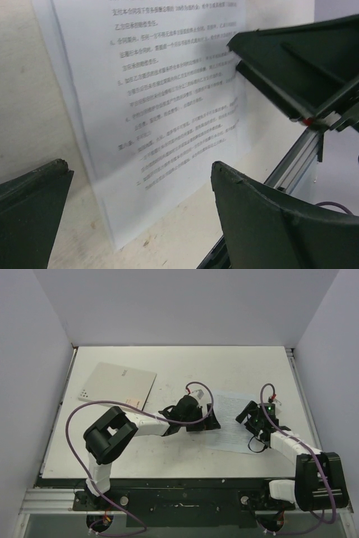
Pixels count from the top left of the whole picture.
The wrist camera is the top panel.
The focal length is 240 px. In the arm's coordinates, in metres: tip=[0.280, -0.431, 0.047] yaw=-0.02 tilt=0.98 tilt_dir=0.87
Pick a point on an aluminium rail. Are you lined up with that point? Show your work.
Aluminium rail: pixel (297, 157)
Going straight down, the gripper lands at: (110, 155)
Offset right in the picture ≈ 0.421 m
Offset up in the picture ≈ -0.076 m
Picture right, in the arm's axes = (cos(yaw), sin(yaw)) = (cos(-0.02), sin(-0.02)) = (1.000, -0.020)
Picture up, in the arm's axes = (-sin(yaw), cos(yaw)) = (0.020, 1.000)
Move = offset right × picture right + offset up × picture up = 0.421 × (1.000, -0.020) + (-0.076) × (0.020, 1.000) = (0.419, -0.084) m
Goal = tip + move = (0.280, -0.431) + (0.419, -0.084) = (0.699, -0.515) m
Distance to move = √(0.419² + (-0.084)²) = 0.427 m
Lined up (within 0.02 m)? 0.427 ≥ 0.02, so no
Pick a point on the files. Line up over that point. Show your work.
Files: pixel (162, 84)
Going straight down, the gripper lands at: (110, 155)
Offset right in the picture ≈ 0.050 m
Offset up in the picture ≈ 0.050 m
Picture right, in the arm's axes = (cos(yaw), sin(yaw)) = (cos(-0.02), sin(-0.02)) = (1.000, -0.020)
Picture up, in the arm's axes = (-sin(yaw), cos(yaw)) = (0.020, 1.000)
Move = offset right × picture right + offset up × picture up = 0.050 × (1.000, -0.020) + 0.050 × (0.020, 1.000) = (0.051, 0.049) m
Goal = tip + move = (0.280, -0.431) + (0.051, 0.049) = (0.331, -0.382) m
Distance to move = √(0.051² + 0.049²) = 0.071 m
Already lined up (within 0.02 m)? 0.071 ≥ 0.02, so no
